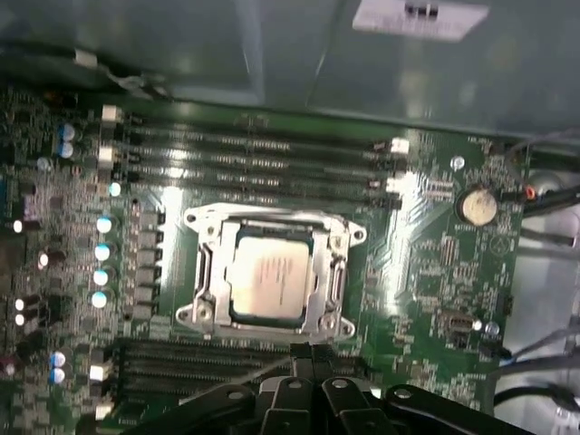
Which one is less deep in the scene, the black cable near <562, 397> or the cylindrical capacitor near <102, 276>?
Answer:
the cylindrical capacitor
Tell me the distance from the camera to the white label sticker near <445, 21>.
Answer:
91 mm
